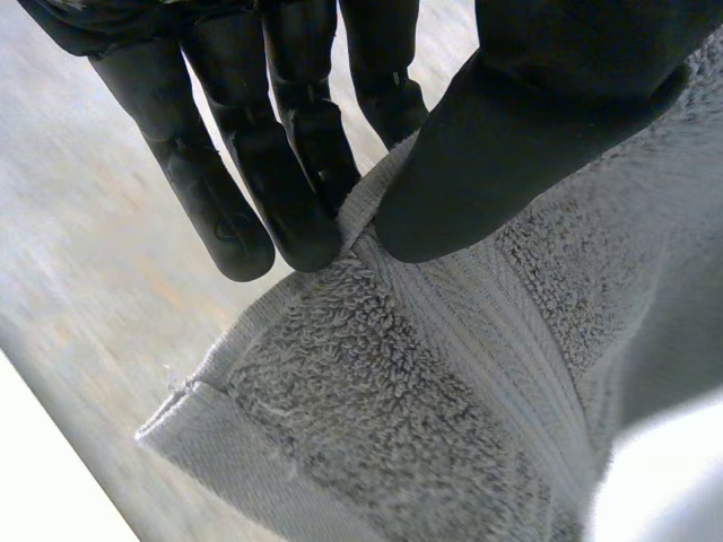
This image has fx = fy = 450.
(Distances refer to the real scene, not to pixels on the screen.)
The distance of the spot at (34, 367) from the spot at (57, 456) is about 13.0 cm.
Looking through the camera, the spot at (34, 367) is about 61.3 cm away.
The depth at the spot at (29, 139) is 66.7 cm.
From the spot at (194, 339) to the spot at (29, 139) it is 40.4 cm.
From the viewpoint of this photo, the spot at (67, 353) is 61.6 cm away.
